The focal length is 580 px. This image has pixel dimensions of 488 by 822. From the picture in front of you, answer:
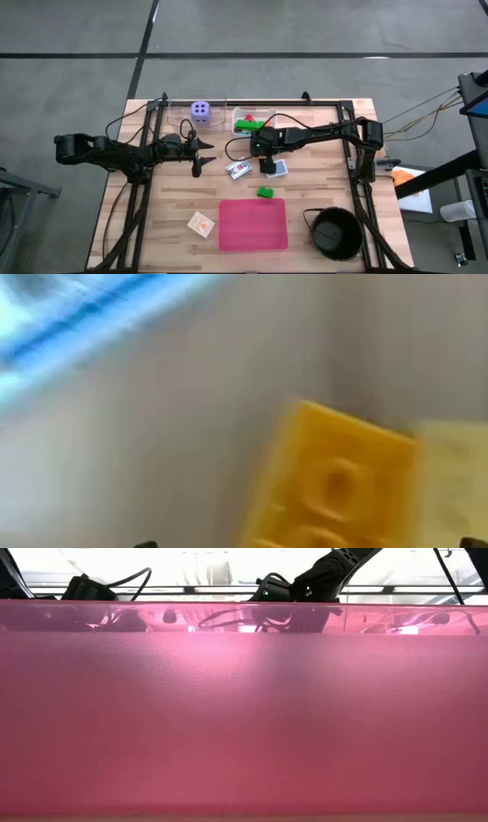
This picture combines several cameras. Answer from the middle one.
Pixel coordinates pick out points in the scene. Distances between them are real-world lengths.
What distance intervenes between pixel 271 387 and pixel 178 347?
0.97 inches

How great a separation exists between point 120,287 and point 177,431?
0.036 metres

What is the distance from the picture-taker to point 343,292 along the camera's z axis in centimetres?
15.5

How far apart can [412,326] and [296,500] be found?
6.4 cm

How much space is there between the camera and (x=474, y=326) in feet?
0.529

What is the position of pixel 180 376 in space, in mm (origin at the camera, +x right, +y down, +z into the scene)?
(-15, -8, 143)

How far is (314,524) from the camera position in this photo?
123 mm

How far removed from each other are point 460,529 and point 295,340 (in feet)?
0.202

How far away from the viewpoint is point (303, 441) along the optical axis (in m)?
0.124

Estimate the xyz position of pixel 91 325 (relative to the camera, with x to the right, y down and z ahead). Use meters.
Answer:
(-0.031, -0.017, 0.121)

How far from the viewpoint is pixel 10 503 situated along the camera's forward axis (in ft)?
0.432

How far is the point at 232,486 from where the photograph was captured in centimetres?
14.2

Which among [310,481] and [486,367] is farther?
[486,367]

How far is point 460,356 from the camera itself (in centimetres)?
15.9

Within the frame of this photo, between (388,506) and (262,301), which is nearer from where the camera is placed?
(388,506)

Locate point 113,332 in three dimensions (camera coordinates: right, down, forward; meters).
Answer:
(-0.027, -0.016, 0.123)

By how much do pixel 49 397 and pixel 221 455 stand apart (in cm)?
4.2

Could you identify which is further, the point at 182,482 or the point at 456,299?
the point at 456,299

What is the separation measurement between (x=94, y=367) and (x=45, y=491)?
3.1cm

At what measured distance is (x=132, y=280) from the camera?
0.124 m

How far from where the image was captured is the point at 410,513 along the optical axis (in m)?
0.128
